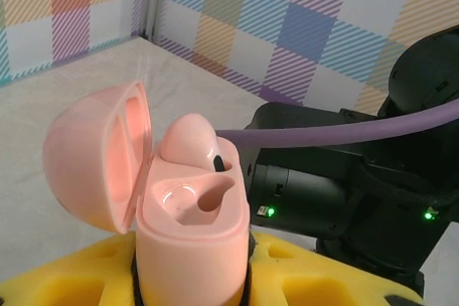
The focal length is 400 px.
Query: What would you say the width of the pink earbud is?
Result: About 1.2 cm
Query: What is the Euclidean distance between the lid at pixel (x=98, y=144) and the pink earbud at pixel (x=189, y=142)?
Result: About 2.4 cm
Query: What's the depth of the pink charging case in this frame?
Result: About 6.8 cm
